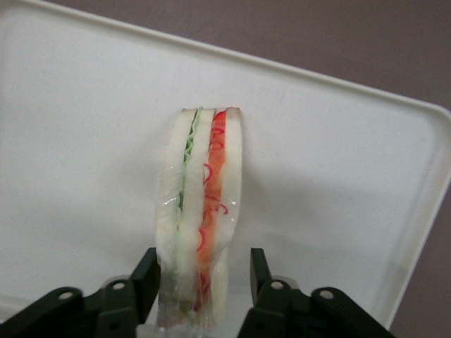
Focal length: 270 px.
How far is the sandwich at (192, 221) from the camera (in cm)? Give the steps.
Physical span ~ 4.4 cm
Edges: (156, 217), (235, 226)
Apparent span = sqrt((235 - 156)**2 + (226 - 217)**2) = 80 px
Depth = focal length * physical span / apparent span = 270 * 4.4 / 80 = 14.8 cm
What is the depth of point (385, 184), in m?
0.229
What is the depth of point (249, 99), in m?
0.215
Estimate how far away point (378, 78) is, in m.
0.213
